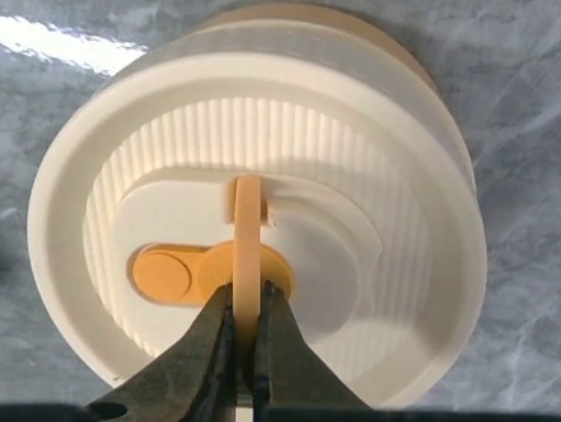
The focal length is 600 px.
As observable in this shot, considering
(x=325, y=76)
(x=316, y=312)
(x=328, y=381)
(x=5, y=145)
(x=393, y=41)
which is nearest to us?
(x=328, y=381)

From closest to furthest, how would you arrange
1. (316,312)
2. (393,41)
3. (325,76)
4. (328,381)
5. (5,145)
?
(328,381), (325,76), (316,312), (393,41), (5,145)

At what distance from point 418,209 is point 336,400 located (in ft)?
0.228

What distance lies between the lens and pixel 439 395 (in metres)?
0.265

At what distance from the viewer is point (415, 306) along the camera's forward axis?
152 millimetres

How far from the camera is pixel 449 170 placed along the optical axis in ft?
0.424

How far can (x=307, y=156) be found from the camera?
0.137 metres

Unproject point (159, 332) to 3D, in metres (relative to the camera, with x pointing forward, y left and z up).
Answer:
(0.163, 0.033, -0.034)

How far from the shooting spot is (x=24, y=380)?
293 mm

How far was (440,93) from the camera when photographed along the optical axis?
199 millimetres

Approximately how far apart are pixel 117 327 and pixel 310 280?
62 millimetres

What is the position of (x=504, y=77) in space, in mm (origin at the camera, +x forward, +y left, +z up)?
(194, -73, 43)

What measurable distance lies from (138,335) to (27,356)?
0.482ft

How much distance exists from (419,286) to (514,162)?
83mm

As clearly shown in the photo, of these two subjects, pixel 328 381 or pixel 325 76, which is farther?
pixel 325 76

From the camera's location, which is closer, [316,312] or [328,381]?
[328,381]

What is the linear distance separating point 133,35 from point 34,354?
0.168 metres

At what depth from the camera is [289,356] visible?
9.6 centimetres

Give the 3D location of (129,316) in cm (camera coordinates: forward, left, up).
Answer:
(16.4, 4.2, -2.9)

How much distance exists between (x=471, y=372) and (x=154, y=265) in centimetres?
16.8

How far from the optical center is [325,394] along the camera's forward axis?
3.17 inches

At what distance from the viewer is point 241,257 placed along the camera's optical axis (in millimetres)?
129

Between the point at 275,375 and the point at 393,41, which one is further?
the point at 393,41
